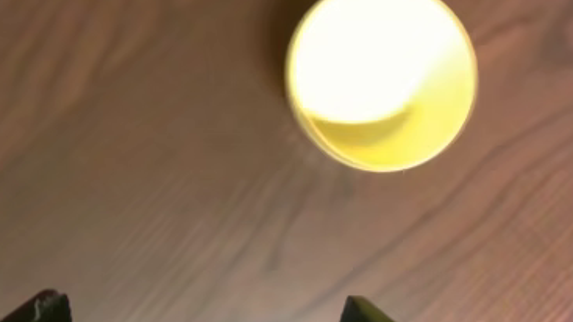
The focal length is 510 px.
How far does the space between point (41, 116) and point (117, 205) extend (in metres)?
0.080

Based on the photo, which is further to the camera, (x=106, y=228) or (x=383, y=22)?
(x=383, y=22)

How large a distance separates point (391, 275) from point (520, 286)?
9.9 centimetres

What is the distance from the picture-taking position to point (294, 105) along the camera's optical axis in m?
0.340

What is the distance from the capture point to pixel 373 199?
37.7 centimetres

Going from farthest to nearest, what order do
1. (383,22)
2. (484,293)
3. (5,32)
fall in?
(484,293) > (383,22) > (5,32)

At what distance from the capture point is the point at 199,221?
1.134ft

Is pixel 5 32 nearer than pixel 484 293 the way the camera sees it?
Yes

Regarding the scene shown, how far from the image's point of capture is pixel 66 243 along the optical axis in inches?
12.73

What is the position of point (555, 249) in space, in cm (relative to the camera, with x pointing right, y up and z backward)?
(19.4, -6.5, -41.2)

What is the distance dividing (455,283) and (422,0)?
20.1 centimetres

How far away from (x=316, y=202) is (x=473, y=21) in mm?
176

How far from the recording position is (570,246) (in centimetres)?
41.5

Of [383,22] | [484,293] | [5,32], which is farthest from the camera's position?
[484,293]

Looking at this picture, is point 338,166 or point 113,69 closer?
point 113,69

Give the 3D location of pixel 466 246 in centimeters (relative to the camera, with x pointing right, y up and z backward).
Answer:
(12.7, -6.1, -39.4)

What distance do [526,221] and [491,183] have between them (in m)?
0.039

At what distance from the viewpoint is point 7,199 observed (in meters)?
0.314

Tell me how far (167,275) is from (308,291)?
9.9cm

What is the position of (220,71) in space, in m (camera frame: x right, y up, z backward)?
(-0.046, 0.062, -0.349)

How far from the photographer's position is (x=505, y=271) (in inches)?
15.83

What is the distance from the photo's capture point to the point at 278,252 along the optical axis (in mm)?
360

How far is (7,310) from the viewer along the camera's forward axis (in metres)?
0.314
